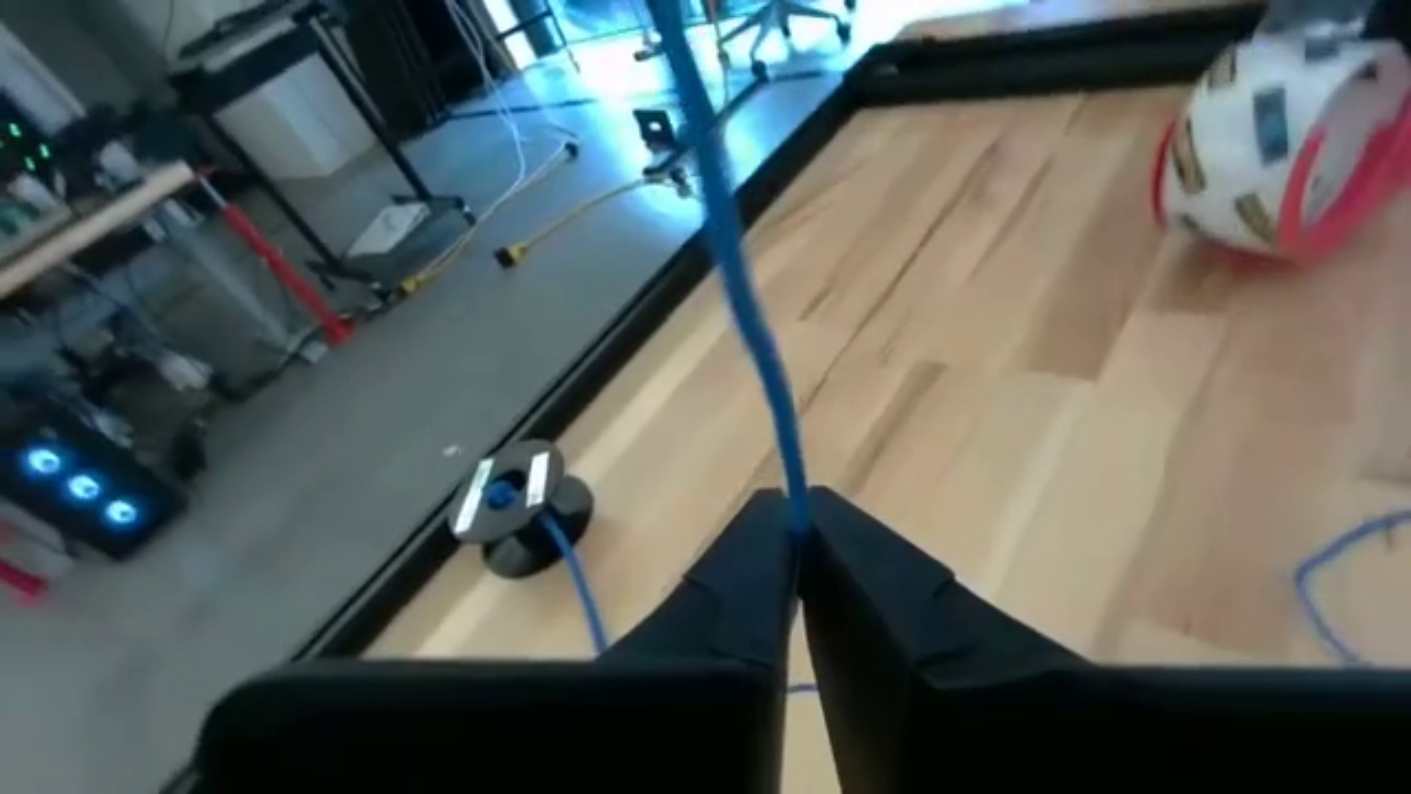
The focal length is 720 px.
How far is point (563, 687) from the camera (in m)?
0.04
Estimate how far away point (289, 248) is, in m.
3.44
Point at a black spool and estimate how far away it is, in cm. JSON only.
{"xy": [508, 528], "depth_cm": 35.0}
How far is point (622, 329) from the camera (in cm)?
47.5
